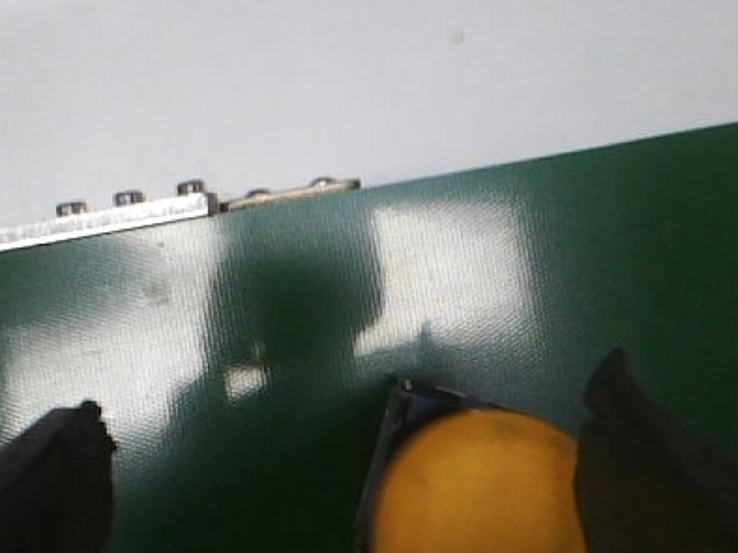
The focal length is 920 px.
Assess if pixel [62, 428] is at a larger distance from the camera than pixel [441, 51].
a) Yes b) No
b)

Where along the depth axis is pixel [186, 143], counting from the camera?
a) 99.3 cm b) 27.7 cm c) 52.5 cm
b)

Which is farther out, pixel [544, 510] or pixel [590, 357]?
a) pixel [590, 357] b) pixel [544, 510]
a)

Who's closer to the camera, pixel [45, 422] or pixel [321, 66]?
a) pixel [321, 66] b) pixel [45, 422]
b)

If I drew a straight line from pixel [544, 510] to pixel [186, 143], how long would it be?
a) 17.3 cm b) 11.3 cm
a)

